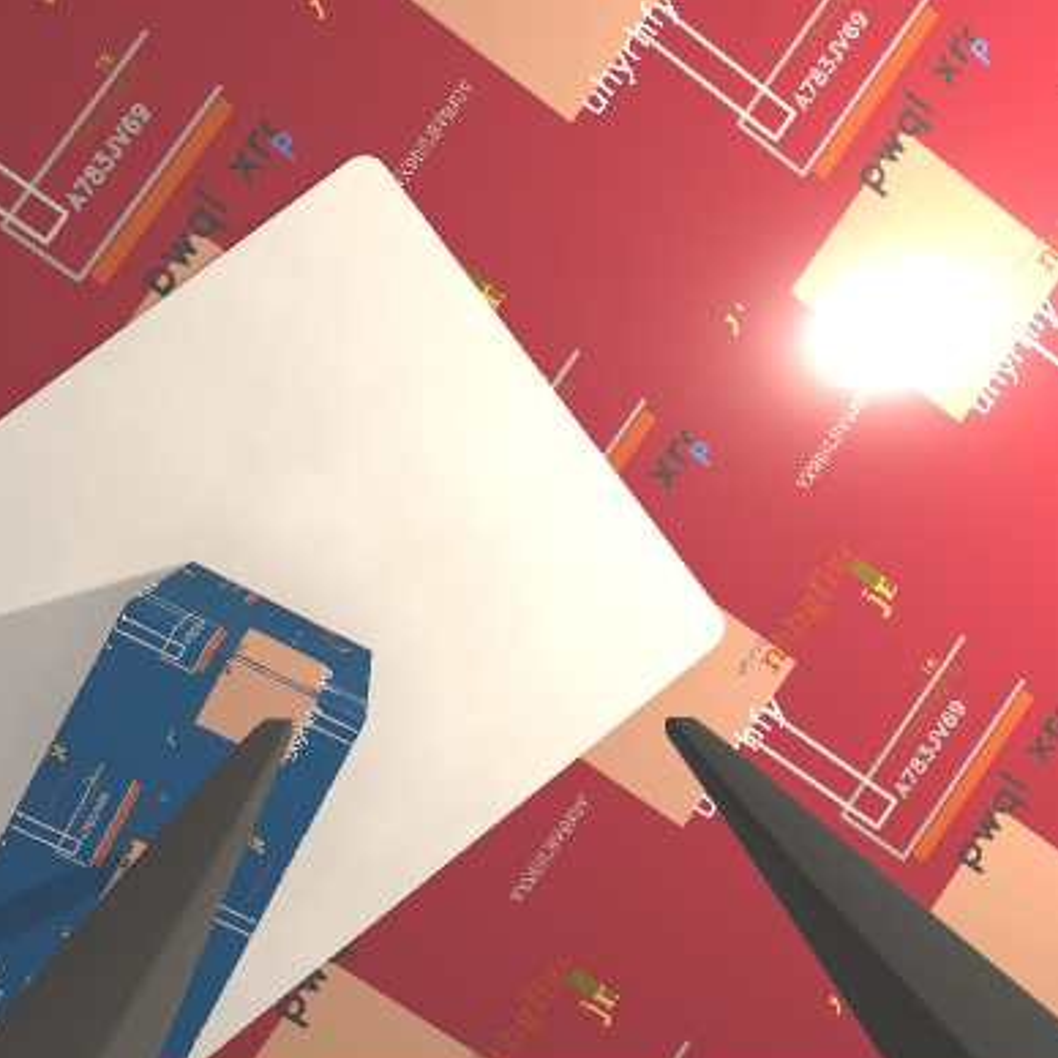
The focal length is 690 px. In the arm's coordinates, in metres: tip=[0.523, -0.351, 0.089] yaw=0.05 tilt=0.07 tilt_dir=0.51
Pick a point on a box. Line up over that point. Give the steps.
Box: at (143, 767)
Going straight down, the gripper lands at: (439, 596)
Gap right in the picture ≈ -0.094 m
Gap up in the picture ≈ -0.033 m
Picture right, in the arm's axes = (cos(yaw), sin(yaw)) = (cos(0.05), sin(0.05)) = (0.999, 0.050)
Picture up, in the arm's axes = (-sin(yaw), cos(yaw)) = (-0.050, 0.999)
Move = gap right × picture right + gap up × picture up = -0.094 × (0.999, 0.050) + (-0.033) × (-0.050, 0.999) = (-0.092, -0.038) m
Goal = tip + move = (0.523, -0.351) + (-0.092, -0.038) = (0.431, -0.389) m
Length of the move = √((-0.092)² + (-0.038)²) = 0.100 m
Already lined up (within 0.02 m)? 0.100 ≥ 0.02, so no
